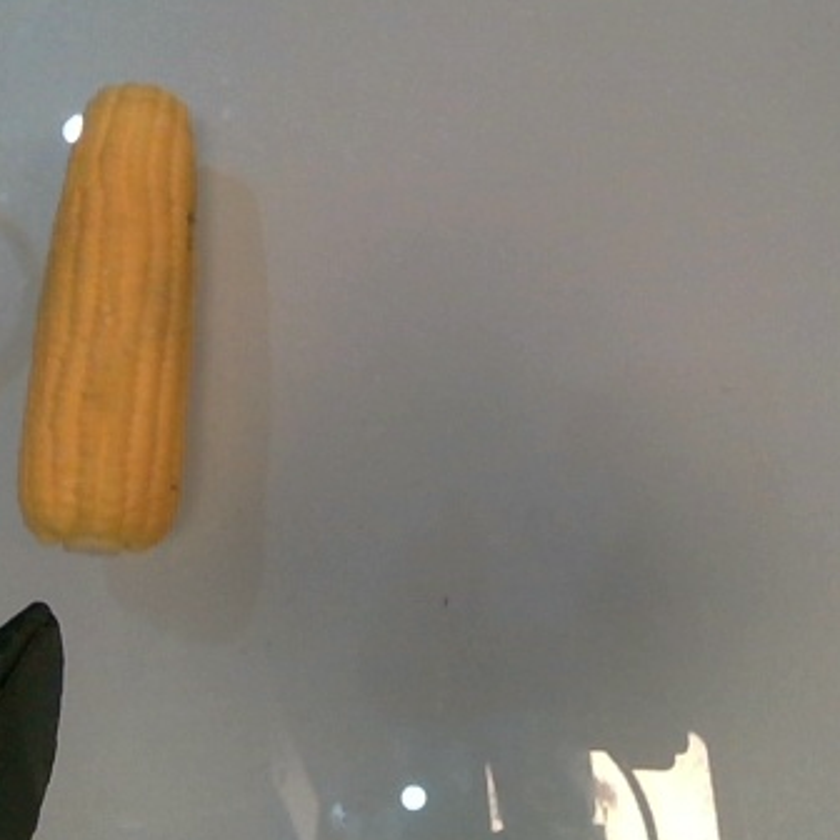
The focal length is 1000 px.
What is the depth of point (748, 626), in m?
0.319
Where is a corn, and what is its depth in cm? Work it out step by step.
Pixel: (111, 318)
Edges: (94, 551), (137, 86)
Apparent size = √((137 − 94)² + (551 − 86)²) = 467 px
Physical size ≈ 15.7 cm
Depth = focal length × physical size / apparent size = 1000 × 15.7 / 467 = 33.6 cm
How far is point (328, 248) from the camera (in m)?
0.360
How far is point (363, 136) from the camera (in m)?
0.370
